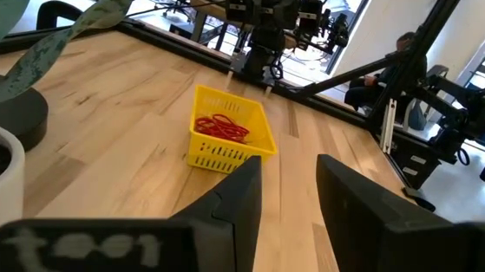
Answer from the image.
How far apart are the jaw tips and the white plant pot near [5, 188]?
7.3 inches
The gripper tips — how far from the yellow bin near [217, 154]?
9.9 inches
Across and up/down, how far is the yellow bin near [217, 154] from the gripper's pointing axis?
left 2.8 inches; down 4.1 inches
